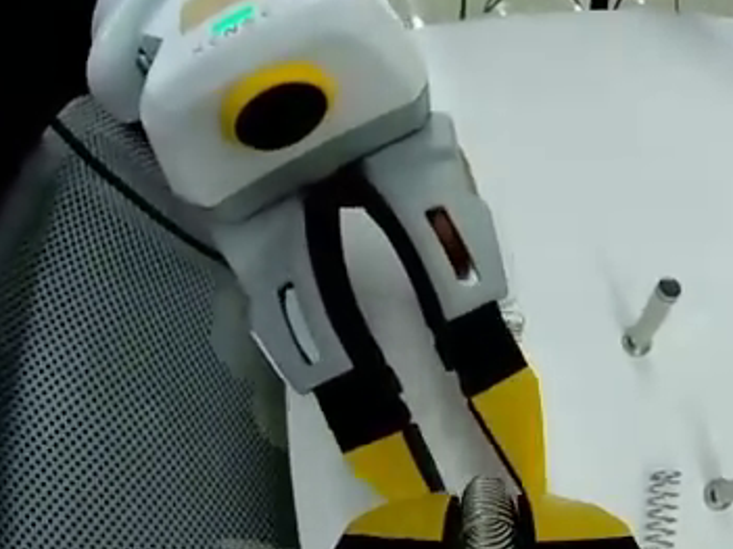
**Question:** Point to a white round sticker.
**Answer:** not in frame

**Question:** Find a spring. Give the pixel, then the depth in inches.
**Answer:** (x=491, y=527), 3.8 inches

**Question:** Can you see the metal pins?
**Answer:** yes

